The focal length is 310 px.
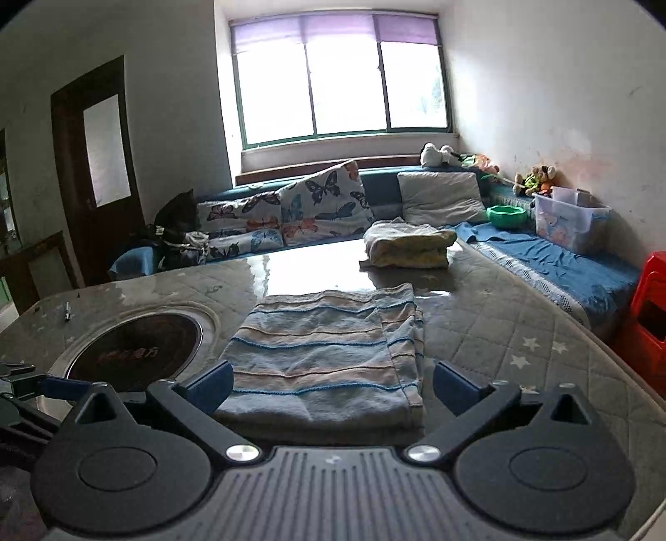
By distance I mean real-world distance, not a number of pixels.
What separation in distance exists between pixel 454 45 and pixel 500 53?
2.642 ft

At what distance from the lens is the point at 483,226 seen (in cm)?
175.5

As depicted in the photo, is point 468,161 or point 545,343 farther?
point 468,161

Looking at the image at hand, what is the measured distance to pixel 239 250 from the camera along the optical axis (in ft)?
5.940

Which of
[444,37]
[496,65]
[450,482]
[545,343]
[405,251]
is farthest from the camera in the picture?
[444,37]

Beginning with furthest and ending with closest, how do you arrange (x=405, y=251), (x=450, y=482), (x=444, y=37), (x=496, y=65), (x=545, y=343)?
(x=444, y=37)
(x=496, y=65)
(x=405, y=251)
(x=545, y=343)
(x=450, y=482)

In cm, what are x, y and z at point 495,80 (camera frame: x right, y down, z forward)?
(130.1, -167.1, 179.0)

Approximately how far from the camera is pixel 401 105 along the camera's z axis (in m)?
2.637

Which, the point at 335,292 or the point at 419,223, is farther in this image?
the point at 419,223

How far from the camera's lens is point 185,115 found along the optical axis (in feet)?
6.072

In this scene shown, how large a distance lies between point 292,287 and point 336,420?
0.315 m

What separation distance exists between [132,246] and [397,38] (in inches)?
119.19

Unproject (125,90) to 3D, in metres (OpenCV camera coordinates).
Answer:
(-1.672, -1.592, 1.650)

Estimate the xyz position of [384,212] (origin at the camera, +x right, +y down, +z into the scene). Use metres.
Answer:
(0.359, -0.541, 2.114)

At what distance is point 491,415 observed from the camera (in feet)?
0.218

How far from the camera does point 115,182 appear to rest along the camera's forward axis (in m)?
2.298

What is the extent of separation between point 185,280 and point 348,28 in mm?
3052

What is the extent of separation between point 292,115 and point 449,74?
167.2 centimetres

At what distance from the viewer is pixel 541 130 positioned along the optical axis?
151.7cm

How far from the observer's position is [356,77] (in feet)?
8.184

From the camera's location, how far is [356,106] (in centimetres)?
262.3

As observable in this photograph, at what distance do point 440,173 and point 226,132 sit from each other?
5.259 ft

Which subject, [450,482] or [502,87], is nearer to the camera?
[450,482]
